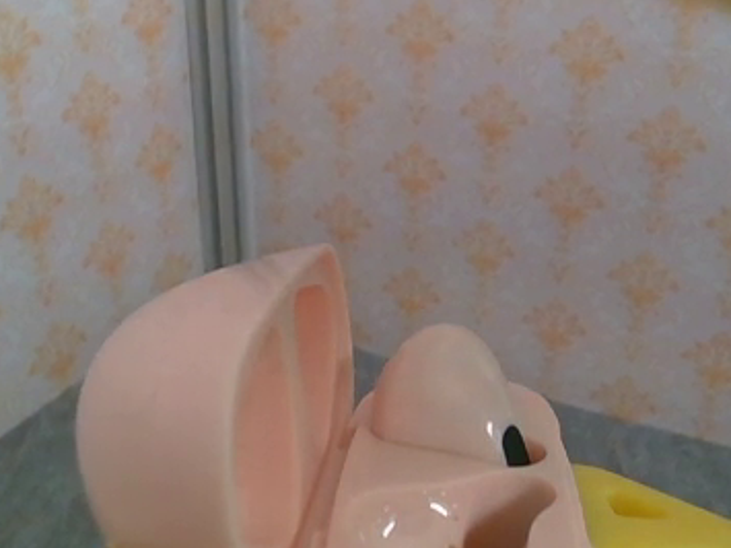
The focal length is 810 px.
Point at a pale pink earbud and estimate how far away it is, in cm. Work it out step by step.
Position in the image: (439, 396)
Opposite edges: (379, 375), (510, 402)
Size in the image = sqrt((510 - 379)**2 + (402 - 375)**2) = 134 px
Physical size ~ 1.3 cm
Distance from the camera = focal length * physical size / size in the image = 810 * 1.3 / 134 = 7.9 cm
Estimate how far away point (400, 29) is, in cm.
68.5
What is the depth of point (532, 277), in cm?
72.3
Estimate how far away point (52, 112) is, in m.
0.60
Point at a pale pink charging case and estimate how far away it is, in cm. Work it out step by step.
Position in the image: (406, 514)
Opposite edges: (83, 474), (571, 474)
Size in the image = 571 - 83 = 488 px
Physical size ~ 3.9 cm
Distance from the camera = focal length * physical size / size in the image = 810 * 3.9 / 488 = 6.5 cm
